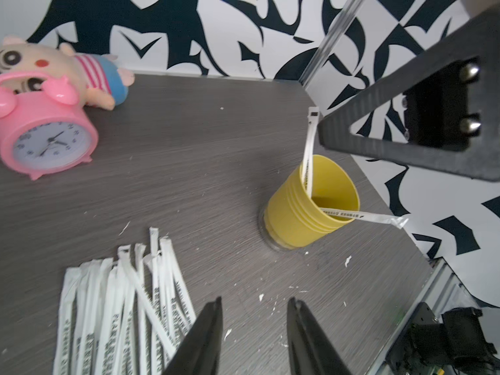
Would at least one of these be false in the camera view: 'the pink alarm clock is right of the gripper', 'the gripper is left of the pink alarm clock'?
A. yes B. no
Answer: A
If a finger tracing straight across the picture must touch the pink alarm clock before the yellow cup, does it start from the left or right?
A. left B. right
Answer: A
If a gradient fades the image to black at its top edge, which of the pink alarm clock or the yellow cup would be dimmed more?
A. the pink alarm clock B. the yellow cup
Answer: A
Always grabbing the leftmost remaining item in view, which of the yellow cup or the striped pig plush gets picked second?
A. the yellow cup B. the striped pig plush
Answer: A
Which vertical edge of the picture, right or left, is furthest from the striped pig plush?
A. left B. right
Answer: B
